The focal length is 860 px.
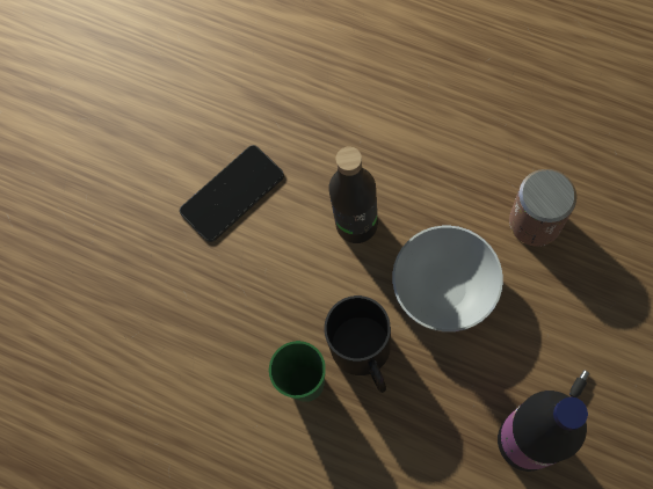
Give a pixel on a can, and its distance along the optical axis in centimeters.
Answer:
[542, 206], 109.6 centimeters

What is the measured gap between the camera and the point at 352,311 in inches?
44.86

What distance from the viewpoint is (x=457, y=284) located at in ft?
3.877

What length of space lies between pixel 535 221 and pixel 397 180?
0.224 meters

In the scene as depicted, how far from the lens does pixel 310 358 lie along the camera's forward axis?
3.667ft

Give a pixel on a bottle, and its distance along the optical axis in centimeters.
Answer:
[353, 197], 106.5 centimeters

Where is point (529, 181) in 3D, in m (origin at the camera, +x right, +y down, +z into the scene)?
(0.263, -0.082, 1.107)

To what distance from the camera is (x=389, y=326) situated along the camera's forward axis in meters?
1.063

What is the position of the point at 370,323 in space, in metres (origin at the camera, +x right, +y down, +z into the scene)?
(0.060, 0.108, 1.174)

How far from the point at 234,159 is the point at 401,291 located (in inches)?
12.47

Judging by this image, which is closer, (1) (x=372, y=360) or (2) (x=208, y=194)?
(1) (x=372, y=360)

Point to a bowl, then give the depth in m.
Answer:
[447, 278], 1.185 m

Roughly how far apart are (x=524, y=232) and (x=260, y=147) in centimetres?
40.2

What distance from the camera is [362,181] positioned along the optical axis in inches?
41.43

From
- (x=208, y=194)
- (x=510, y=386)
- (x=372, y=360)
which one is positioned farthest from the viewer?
(x=208, y=194)

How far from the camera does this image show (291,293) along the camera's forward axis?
120.0 centimetres

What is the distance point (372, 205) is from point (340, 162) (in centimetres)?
12.2

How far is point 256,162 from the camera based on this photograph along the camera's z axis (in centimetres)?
125.5

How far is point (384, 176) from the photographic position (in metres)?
1.243
